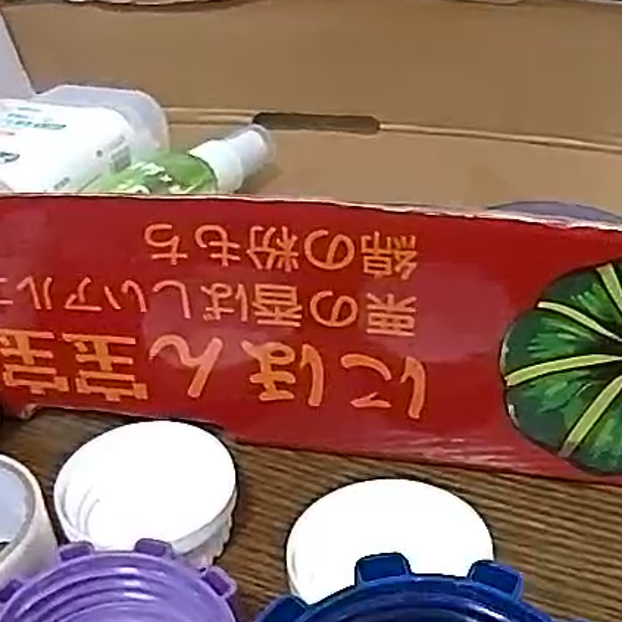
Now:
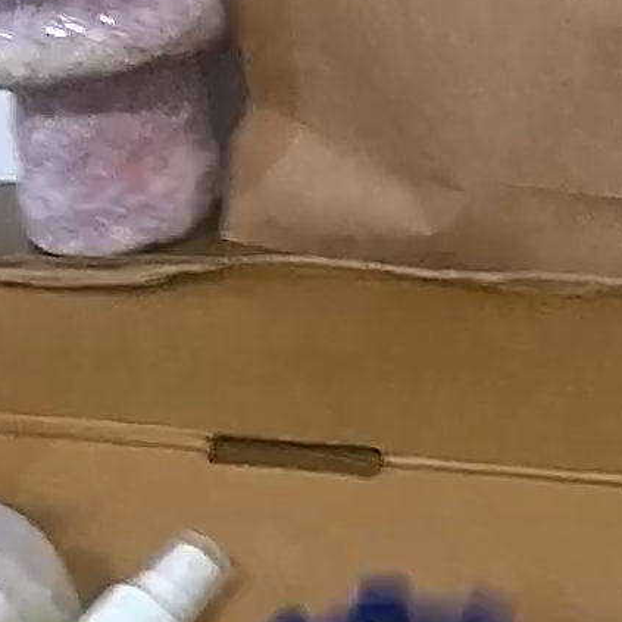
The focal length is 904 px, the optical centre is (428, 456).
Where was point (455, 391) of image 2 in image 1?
[428, 73]
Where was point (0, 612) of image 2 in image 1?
[129, 136]
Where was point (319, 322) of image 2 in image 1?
[339, 24]
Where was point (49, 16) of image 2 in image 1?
out of view
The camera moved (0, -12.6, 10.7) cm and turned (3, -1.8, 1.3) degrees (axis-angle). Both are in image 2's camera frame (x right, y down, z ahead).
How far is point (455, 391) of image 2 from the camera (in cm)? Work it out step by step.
Match in image 1: (428, 73)
Lens distortion: too large to triangulate
Depth by eye ≈ 26.4 cm
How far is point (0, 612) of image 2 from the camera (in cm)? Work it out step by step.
Match in image 1: (129, 136)
Lens distortion: too large to triangulate
Depth by eye ≈ 18.5 cm
